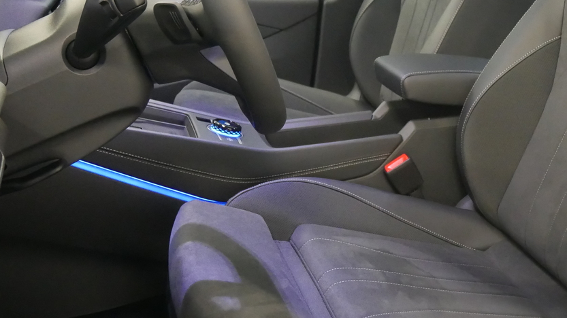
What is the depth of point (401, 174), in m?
1.291
